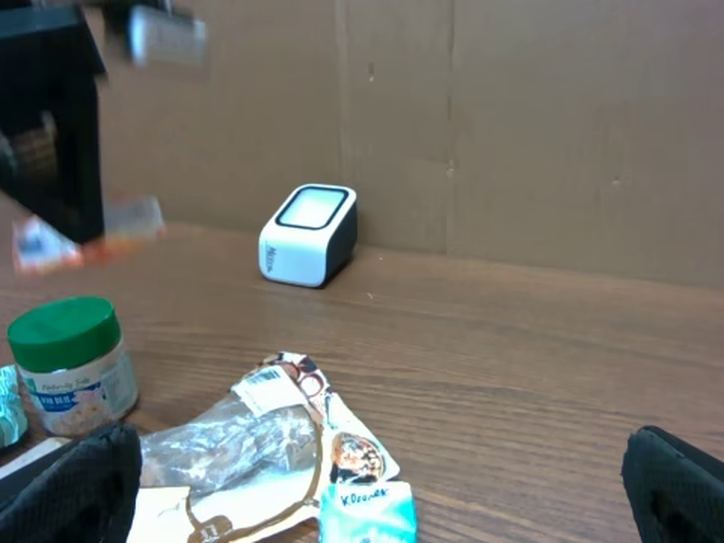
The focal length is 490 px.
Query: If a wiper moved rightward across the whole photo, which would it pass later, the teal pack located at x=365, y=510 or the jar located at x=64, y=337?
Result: the teal pack
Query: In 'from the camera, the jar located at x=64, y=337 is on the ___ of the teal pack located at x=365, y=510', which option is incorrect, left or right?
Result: right
